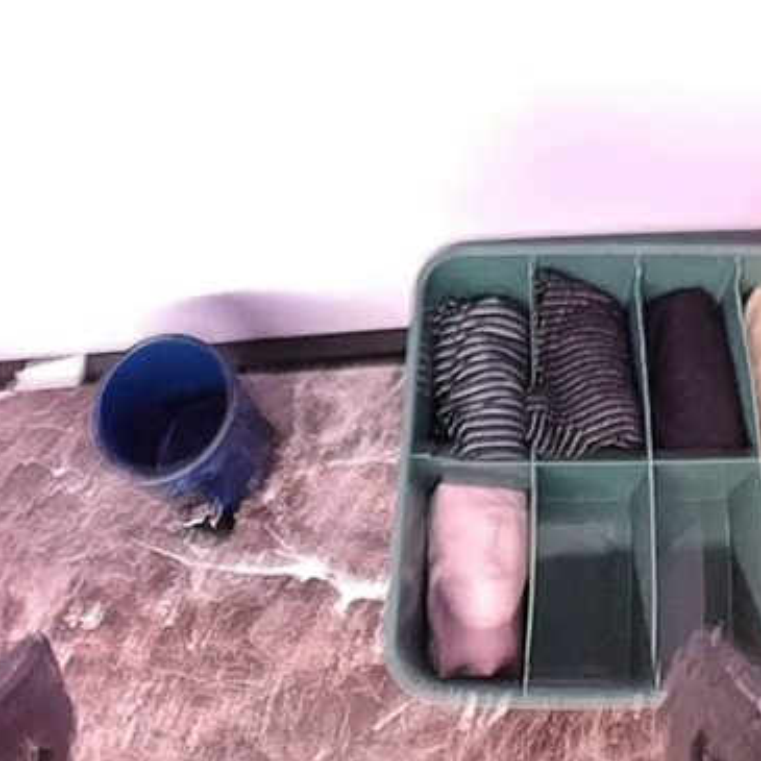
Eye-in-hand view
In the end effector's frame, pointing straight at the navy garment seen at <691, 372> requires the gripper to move down.
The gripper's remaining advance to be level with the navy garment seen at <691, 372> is 24.7 cm.
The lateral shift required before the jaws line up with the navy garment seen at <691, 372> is 17.0 cm to the right.
